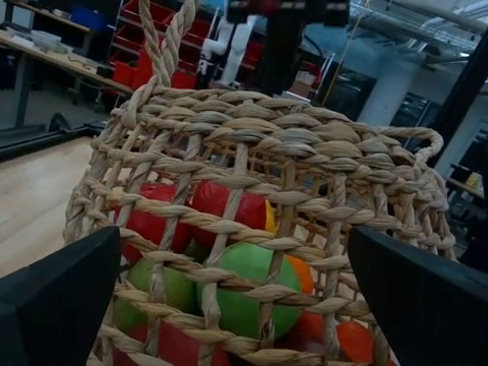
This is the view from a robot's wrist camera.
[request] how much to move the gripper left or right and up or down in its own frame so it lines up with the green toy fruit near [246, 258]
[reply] 0.7 centimetres to the right, 3.1 centimetres down.
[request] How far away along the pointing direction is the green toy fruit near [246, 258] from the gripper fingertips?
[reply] 3.8 centimetres.
